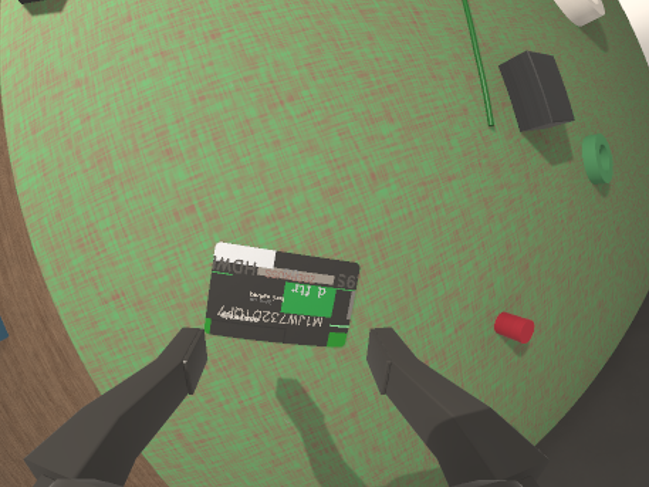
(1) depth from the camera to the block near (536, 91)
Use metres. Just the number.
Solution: 0.197
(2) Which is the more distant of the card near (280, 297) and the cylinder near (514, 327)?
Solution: cylinder
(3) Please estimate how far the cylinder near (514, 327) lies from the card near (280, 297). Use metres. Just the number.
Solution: 0.179
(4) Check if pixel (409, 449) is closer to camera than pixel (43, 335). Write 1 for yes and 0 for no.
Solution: 1
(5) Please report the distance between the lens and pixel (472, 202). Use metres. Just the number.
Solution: 0.215
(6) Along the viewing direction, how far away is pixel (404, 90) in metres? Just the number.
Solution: 0.195
